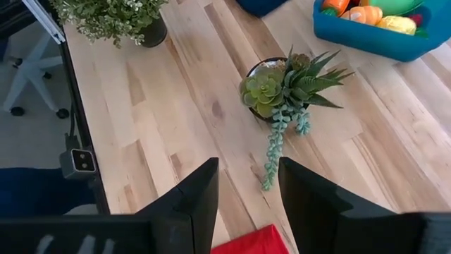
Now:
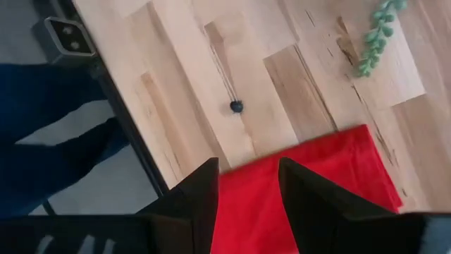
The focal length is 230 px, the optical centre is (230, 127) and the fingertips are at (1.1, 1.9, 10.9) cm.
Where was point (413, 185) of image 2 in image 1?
out of view
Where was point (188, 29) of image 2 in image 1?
[160, 157]
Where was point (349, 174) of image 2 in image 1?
out of view
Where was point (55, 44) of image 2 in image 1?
[73, 165]
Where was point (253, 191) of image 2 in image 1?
out of view
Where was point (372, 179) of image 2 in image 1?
out of view
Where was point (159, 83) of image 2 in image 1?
[135, 193]
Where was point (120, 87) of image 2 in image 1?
[107, 194]
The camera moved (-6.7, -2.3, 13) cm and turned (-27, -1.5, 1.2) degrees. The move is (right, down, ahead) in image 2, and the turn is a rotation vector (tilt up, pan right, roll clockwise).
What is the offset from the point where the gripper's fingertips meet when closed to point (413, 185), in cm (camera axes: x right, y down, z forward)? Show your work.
Same point in image 1: out of view, so can't triangulate
Depth by eye ≈ 24.5 cm
Right of the camera ≈ 19.8 cm
Down from the camera ≈ 6.2 cm
From the fingertips = (right, down, depth) - fingertips = (19.8, 6.2, 24.5) - (1.1, 1.9, 10.9) = (18.7, 4.3, 13.6) cm
Between the fingers? no
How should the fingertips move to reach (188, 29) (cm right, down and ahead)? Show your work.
Same point in image 1: (160, 157)
Lens distortion: small
Corrected for the turn = (160, 157) rotated by (27, 1.5, -1.2) degrees = (163, 47)
Parallax in x = 163 - 188 = -25 px
Pixels from centre = 163 - 230 = -67 px
Depth = (focal length × move right - pixels from centre × move ahead) / parallax = (230 × (-6.7) - (-67) × 13) / (-25) = (-1541 - (-871)) / (-25) = -670 / (-25) = 26.8 cm
Right of the camera = (x - centre x) × depth / focal length = (188 - 230) × 26.8 / 230 = -4.9 cm
Down from the camera = (y - centre y) × depth / focal length = (29 - 127) × 26.8 / 230 = -11.4 cm
From the fingertips = (right, down, depth) - fingertips = (-4.9, -11.4, 26.8) - (1.1, 1.9, 10.9) = (-6.0, -13.3, 15.9) cm
Between the fingers? no
